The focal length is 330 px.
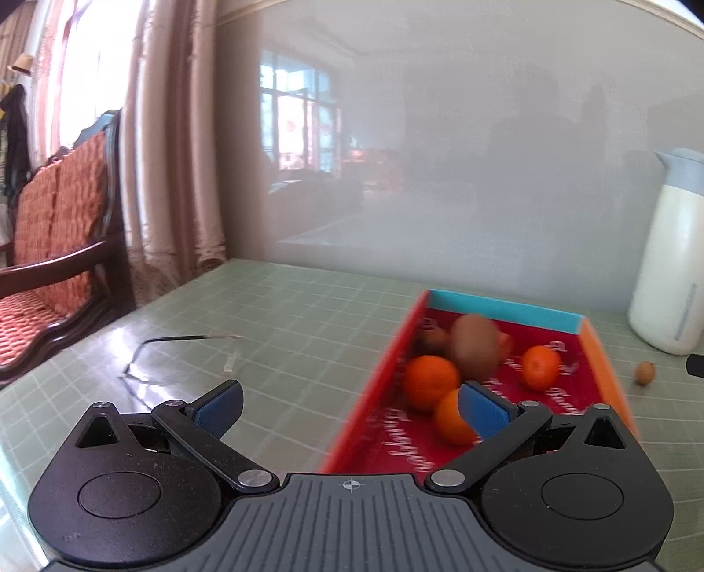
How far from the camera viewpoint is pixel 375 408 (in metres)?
0.196

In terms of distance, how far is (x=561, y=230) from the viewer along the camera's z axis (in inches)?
15.89

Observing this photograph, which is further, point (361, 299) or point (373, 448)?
point (361, 299)

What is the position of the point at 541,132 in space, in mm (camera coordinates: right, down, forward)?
(269, -244, 363)

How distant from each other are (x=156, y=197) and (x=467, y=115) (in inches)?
21.38

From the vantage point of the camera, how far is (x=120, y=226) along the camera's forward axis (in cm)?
58.8

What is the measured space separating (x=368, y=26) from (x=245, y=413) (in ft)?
1.845

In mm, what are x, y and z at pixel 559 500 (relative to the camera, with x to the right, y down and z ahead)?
(41, 39, 47)

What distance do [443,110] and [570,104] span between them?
0.195 meters

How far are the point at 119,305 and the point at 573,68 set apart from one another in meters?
0.966

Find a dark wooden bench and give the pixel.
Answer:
[57, 229]

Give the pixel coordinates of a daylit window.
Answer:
(84,75)

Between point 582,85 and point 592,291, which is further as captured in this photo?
point 592,291

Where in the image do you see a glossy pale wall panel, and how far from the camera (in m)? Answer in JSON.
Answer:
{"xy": [484, 154], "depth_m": 0.412}

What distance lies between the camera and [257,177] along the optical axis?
573 mm

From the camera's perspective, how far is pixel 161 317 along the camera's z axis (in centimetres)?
37.3

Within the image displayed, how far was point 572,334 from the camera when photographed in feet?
0.871

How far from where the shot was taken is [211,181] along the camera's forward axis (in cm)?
54.9

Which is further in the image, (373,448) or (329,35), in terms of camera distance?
(329,35)

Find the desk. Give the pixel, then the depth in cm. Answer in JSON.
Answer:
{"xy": [286, 317], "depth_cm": 38.1}

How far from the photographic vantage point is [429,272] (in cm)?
51.3
